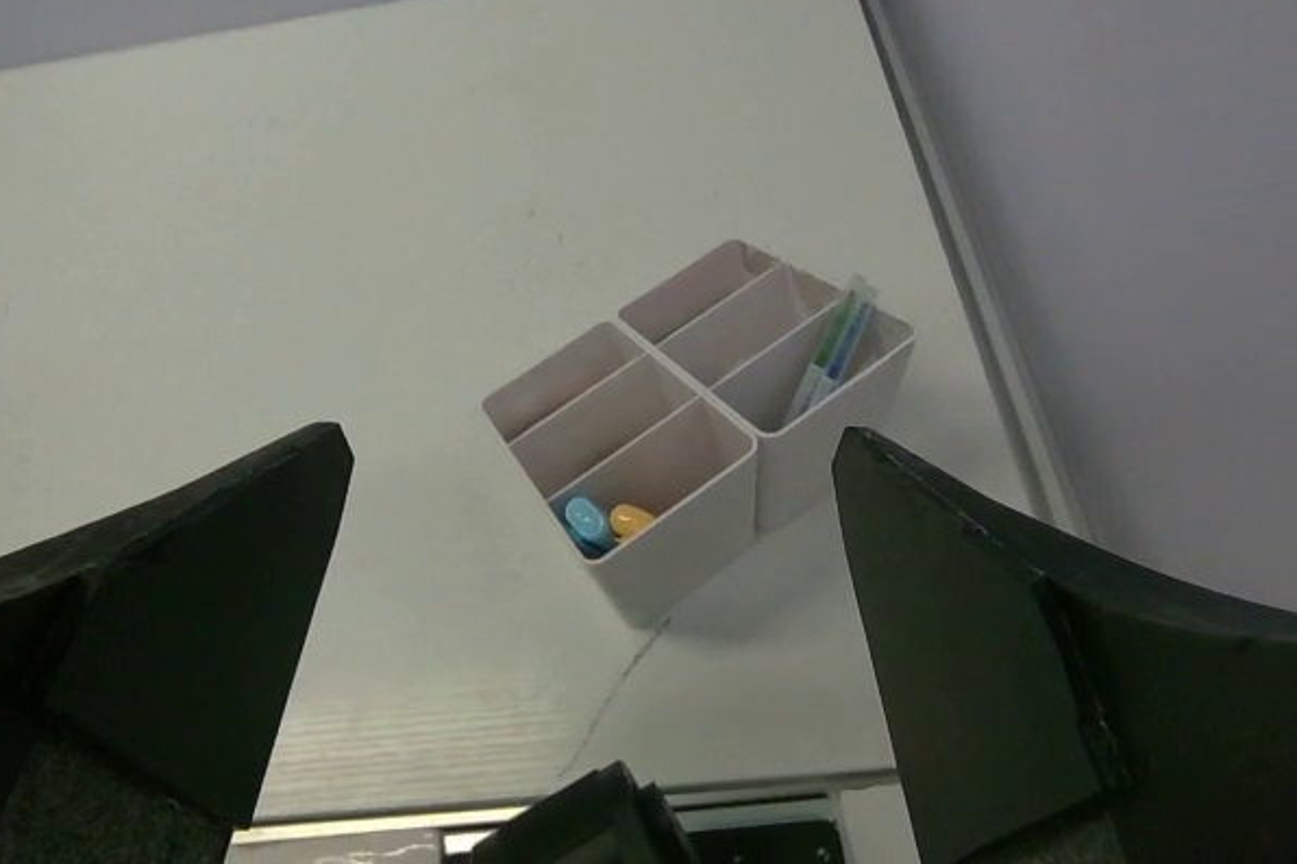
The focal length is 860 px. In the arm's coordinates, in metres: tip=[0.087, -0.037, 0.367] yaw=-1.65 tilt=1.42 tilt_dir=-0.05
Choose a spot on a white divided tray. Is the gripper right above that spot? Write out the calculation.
White divided tray: pixel (597, 423)
Where the gripper would land: (717, 724)
Offset right in the picture ≈ -0.057 m
Offset up in the picture ≈ 0.150 m
Picture right, in the arm's axes = (cos(yaw), sin(yaw)) = (cos(-1.65), sin(-1.65)) = (-0.079, -0.997)
Picture up, in the arm's axes = (-sin(yaw), cos(yaw)) = (0.997, -0.079)
Move = offset right * picture right + offset up * picture up = -0.057 * (-0.079, -0.997) + 0.150 * (0.997, -0.079) = (0.154, 0.045) m
Goal = tip + move = (0.087, -0.037) + (0.154, 0.045) = (0.241, 0.008) m
Distance to move = sqrt(0.154^2 + 0.045^2) = 0.160 m
Lined up (within 0.02 m)? 0.160 >= 0.02, so no
